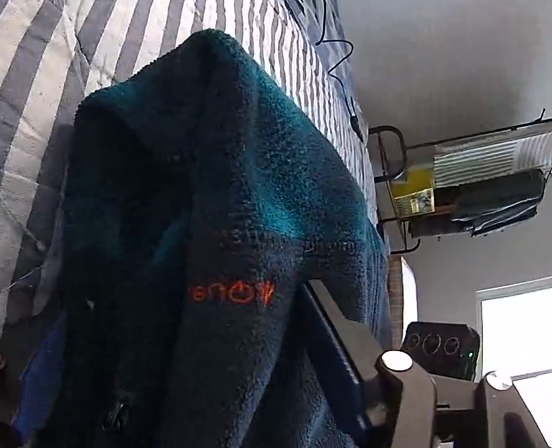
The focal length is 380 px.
Prompt: What depth would a depth sensor at the camera report for pixel (x=325, y=78)?
Response: 22.1 inches

Prompt: Ranking pixel (x=42, y=25) and pixel (x=453, y=175) by distance from the camera, which comes out farther?
Response: pixel (x=453, y=175)

Prompt: Next, the distance between pixel (x=394, y=62) and pixel (x=277, y=18).
Response: 67.6 inches

Prompt: How much is the distance from pixel (x=316, y=204) to pixel (x=325, y=78)?
Response: 19.8 inches

Prompt: How far is pixel (x=454, y=135) from me, looking through this camera?
Response: 93.2 inches

Prompt: Depth check: which is nearer the camera, pixel (x=394, y=62) or pixel (x=316, y=204)?
Response: pixel (x=316, y=204)

Prompt: What's the camera's distance to pixel (x=277, y=18)?
Response: 14.5 inches

